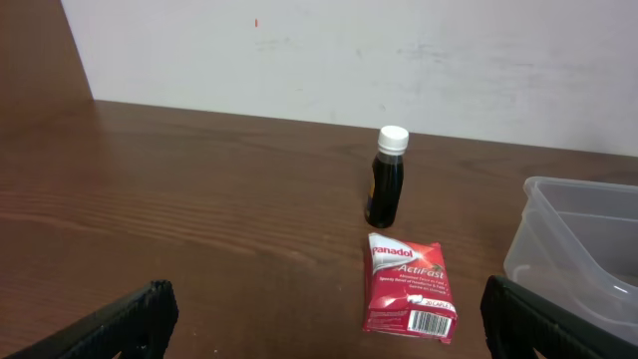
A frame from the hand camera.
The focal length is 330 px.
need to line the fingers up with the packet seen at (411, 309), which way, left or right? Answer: Right.
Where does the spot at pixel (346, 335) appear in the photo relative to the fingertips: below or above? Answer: Below.
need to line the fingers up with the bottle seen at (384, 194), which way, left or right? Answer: Right.
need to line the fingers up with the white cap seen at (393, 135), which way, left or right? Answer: Right.
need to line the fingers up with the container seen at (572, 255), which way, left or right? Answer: Right.
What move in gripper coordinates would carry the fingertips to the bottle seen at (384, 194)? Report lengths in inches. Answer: Right: 2.6 in, down: 3.7 in, forward: 9.2 in.
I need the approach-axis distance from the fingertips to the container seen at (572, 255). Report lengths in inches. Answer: Approx. 4.2 in.
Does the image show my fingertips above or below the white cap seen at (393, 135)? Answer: Below.
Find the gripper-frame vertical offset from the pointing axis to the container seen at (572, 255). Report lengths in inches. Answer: Down: 2.9 in.
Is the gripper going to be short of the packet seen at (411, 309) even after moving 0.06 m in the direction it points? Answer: Yes.
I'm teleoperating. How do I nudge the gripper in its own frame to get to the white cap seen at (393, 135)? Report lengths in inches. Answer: Right: 2.8 in, down: 1.1 in, forward: 9.3 in.
